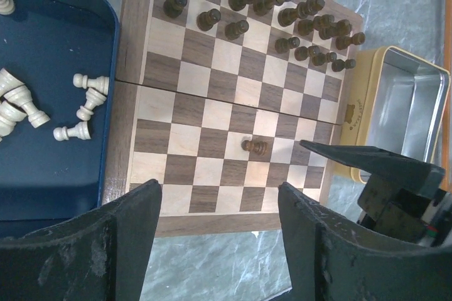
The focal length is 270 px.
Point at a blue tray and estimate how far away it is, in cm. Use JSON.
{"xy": [33, 178], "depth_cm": 22.9}
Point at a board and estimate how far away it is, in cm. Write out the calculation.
Location: (201, 65)
Edge pixels: (239, 103), (256, 15)
Size in pixels = √((256 - 239)² + (103 - 15)²) = 90 px
Actual size ≈ 9.2 cm
Distance = focal length × actual size / size in pixels = 270 × 9.2 / 90 = 27.6 cm
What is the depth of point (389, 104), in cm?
44.5
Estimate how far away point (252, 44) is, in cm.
28.1
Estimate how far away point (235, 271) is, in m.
0.354
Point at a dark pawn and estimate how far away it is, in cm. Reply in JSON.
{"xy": [236, 28], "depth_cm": 25.2}
